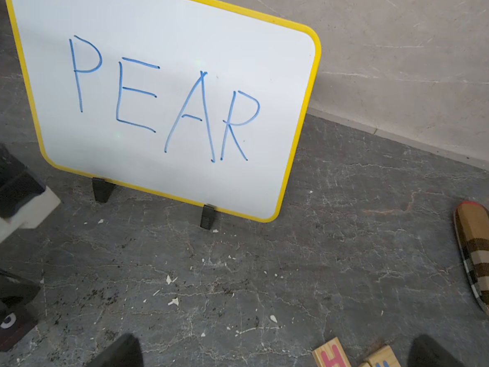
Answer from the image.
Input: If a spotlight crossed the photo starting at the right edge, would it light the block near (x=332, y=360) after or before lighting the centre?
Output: Before
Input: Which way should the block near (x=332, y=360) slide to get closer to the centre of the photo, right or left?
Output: Left
